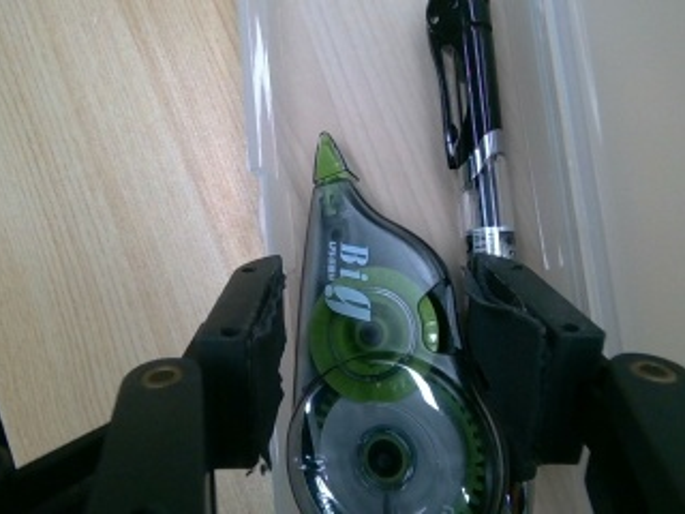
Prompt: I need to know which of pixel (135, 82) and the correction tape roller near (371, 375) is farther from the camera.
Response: Pixel (135, 82).

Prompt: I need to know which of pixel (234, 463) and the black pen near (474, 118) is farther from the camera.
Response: The black pen near (474, 118).

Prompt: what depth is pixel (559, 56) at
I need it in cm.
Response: 12.2 cm.

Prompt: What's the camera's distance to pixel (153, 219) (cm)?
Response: 13.5 cm.

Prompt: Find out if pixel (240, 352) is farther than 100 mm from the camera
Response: No.

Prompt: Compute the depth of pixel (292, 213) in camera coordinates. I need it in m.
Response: 0.129 m.

